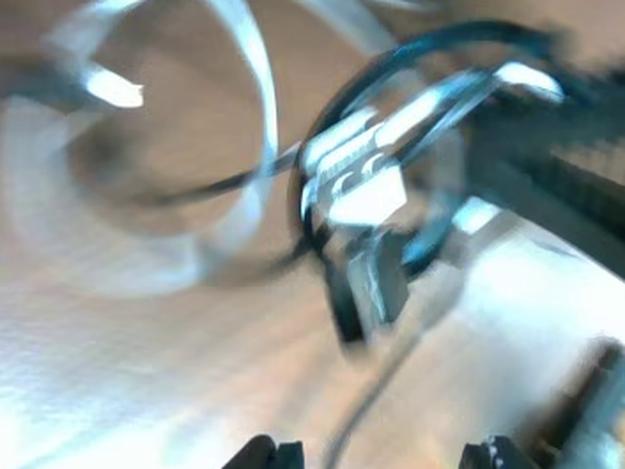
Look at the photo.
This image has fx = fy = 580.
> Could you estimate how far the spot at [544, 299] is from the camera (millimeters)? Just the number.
437
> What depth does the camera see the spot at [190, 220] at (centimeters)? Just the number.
24.5
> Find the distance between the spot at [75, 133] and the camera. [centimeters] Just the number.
21.7
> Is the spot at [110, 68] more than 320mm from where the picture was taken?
No
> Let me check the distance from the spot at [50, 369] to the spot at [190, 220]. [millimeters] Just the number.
76
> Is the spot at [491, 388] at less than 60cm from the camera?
Yes
